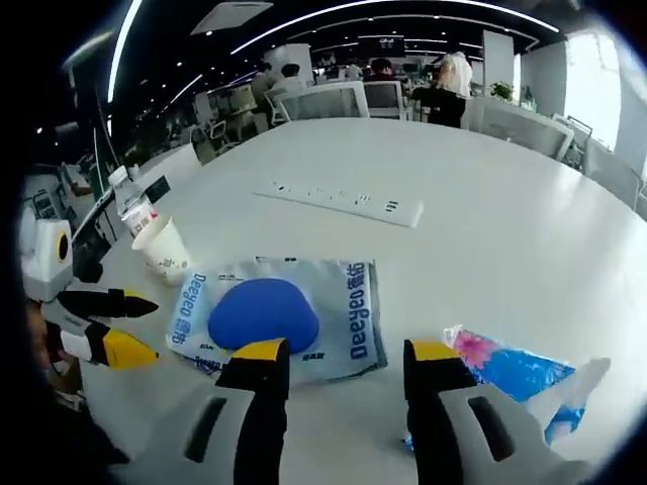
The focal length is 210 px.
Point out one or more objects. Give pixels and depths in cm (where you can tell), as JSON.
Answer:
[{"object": "cup", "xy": [165, 248], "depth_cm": 19.5}, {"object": "power strip", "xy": [339, 202], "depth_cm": 32.1}, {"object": "packet", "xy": [278, 313], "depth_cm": 18.3}, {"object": "colourful snack wrapper", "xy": [516, 374]}]

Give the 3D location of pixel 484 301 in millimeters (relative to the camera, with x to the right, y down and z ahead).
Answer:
(142, 54, 174)

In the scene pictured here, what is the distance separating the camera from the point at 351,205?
310 mm

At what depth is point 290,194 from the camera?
35.9 centimetres

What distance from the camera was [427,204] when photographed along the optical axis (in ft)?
0.96

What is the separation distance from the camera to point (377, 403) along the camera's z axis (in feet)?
0.43

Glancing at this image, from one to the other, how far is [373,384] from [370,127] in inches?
28.20

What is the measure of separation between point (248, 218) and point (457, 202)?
332 millimetres

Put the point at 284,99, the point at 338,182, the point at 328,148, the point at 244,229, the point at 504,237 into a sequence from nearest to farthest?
the point at 504,237 → the point at 244,229 → the point at 338,182 → the point at 328,148 → the point at 284,99

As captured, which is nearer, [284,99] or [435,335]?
[435,335]

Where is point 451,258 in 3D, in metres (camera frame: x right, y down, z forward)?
(0.123, 0.012, 0.219)

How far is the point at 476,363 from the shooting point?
0.12 meters

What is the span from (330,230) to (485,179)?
325mm

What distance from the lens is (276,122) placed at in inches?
104.80

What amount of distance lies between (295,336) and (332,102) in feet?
3.22

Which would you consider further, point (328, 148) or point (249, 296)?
point (328, 148)

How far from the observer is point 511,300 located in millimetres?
167

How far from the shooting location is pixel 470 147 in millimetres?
471
